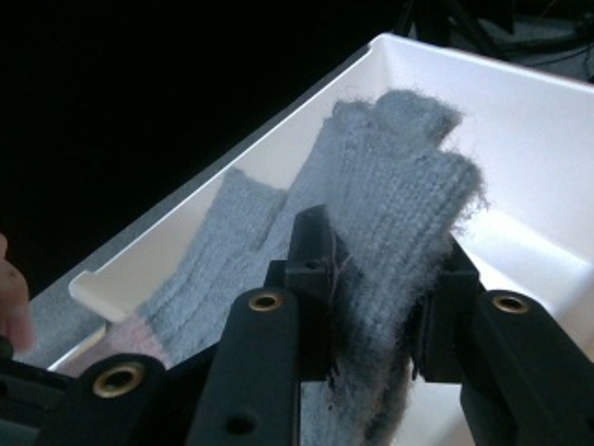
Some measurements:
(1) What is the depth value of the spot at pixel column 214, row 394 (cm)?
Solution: 5.2 cm, roughly.
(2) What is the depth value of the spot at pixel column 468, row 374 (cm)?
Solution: 7.1 cm, roughly.
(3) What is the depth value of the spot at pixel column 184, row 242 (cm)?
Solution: 29.5 cm, roughly.
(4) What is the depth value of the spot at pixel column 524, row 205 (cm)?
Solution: 29.5 cm, roughly.
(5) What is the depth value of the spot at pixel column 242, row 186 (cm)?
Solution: 18.0 cm, roughly.
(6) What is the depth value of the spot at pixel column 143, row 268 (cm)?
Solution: 28.4 cm, roughly.
